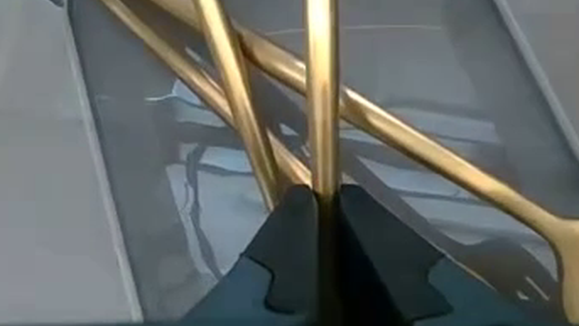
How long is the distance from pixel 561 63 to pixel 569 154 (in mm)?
25

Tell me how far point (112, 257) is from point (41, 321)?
26 millimetres

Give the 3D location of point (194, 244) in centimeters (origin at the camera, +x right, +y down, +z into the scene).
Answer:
(-2.6, 2.2, 15.0)

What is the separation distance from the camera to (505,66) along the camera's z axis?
0.493 feet

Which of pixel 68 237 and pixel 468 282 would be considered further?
pixel 68 237

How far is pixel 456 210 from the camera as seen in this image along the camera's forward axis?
0.481 ft

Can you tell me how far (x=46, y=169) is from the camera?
16.0 cm

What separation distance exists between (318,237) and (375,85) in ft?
0.266

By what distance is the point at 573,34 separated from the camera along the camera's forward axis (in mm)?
150

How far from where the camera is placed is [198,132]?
156 mm

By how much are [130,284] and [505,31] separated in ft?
0.411

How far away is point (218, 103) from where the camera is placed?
155 millimetres

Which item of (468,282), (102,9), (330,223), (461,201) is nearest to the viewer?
(468,282)

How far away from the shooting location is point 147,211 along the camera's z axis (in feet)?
0.504

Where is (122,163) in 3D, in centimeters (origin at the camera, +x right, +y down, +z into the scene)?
(-4.8, 0.0, 15.8)

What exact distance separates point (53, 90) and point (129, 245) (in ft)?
0.180

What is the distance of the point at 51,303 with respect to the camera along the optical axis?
151 millimetres

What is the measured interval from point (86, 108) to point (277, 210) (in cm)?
9.5

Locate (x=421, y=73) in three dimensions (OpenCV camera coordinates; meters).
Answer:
(0.037, -0.025, 0.153)

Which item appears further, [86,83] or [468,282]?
[86,83]

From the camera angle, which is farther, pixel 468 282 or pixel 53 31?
pixel 53 31

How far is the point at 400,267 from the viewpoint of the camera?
72 millimetres

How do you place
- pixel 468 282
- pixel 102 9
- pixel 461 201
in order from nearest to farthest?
pixel 468 282
pixel 461 201
pixel 102 9
